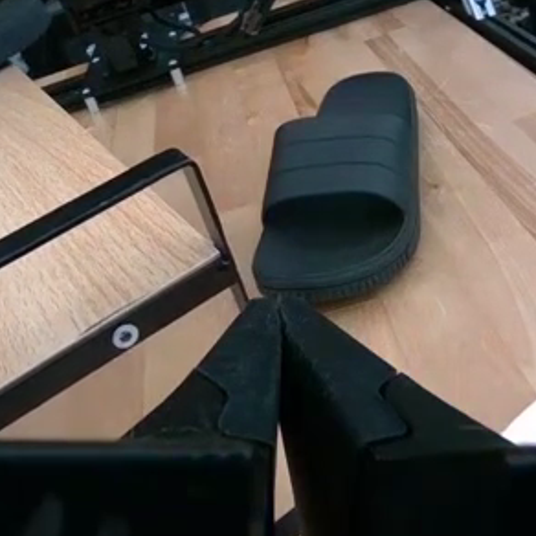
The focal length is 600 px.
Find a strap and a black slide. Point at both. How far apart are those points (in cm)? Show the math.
Strap: pixel (340, 155), depth ≈ 37.7 cm
Black slide: pixel (340, 208), depth ≈ 36.9 cm
Offset across the image ≈ 3.4 cm
Depth offset = 37.7 - 36.9 = 0.8 cm
Straight-line distance = sqrt(offset across the image^2 + depth offset^2) = sqrt(3.4^2 + 0.8^2) = 3.5 cm
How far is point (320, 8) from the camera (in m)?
0.731
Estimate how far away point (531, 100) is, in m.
0.482
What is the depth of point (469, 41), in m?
0.607
